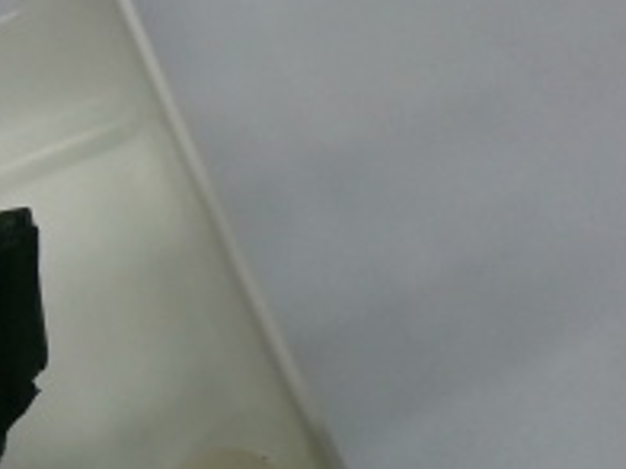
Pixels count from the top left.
### Does the gap between the lens and point (602, 228) exceed 6.4 inches?
yes

### distance from camera to point (36, 461) in inches?
8.8 inches

### Compare the depth of point (477, 355) and point (333, 17). Which is farther?
point (333, 17)

### Point (285, 208) closer than point (30, 461)?
no

### Under 6 inches from the camera, point (97, 323)?
no

### how far is point (333, 17) from point (97, 323) in real life
Answer in inches.
6.2 inches

